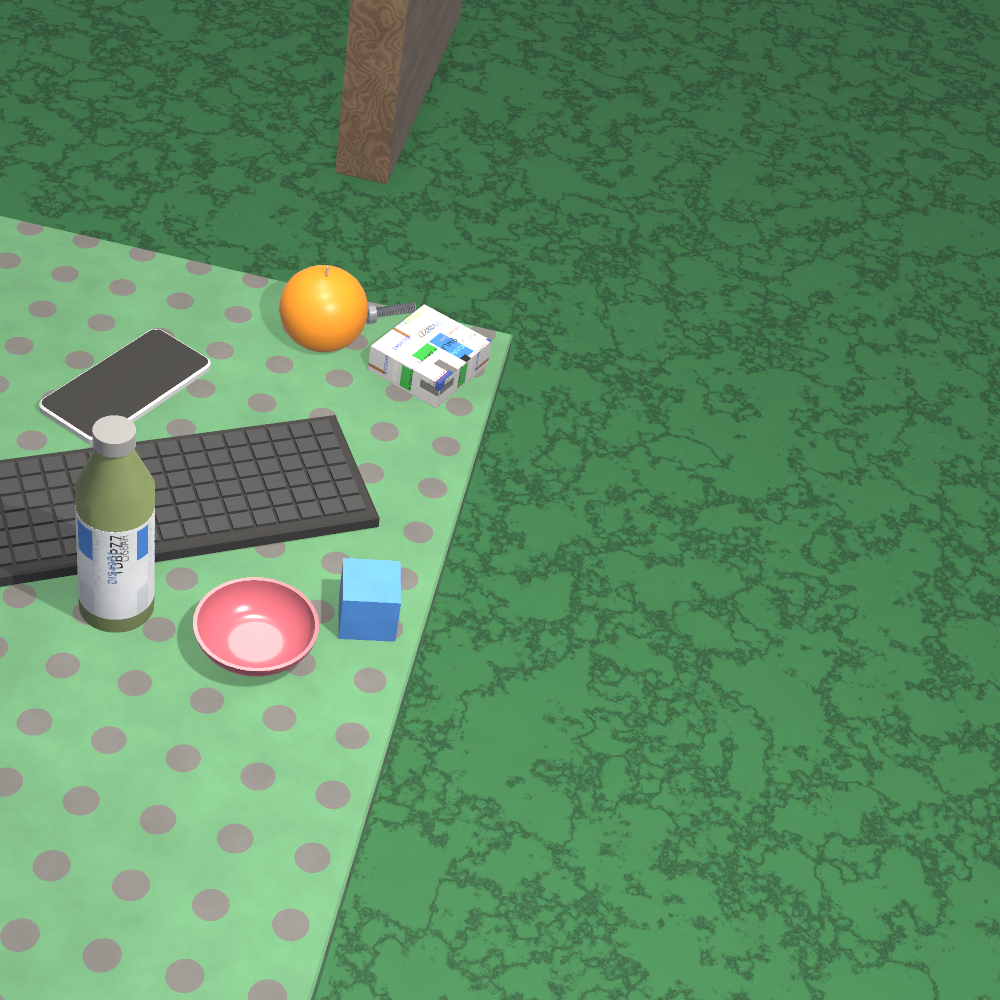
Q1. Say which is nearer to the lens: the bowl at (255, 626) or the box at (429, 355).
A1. bowl

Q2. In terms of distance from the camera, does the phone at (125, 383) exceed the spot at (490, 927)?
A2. No

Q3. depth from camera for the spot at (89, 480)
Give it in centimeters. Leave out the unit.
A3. 126

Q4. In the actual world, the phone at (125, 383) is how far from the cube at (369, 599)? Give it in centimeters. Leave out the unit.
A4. 34

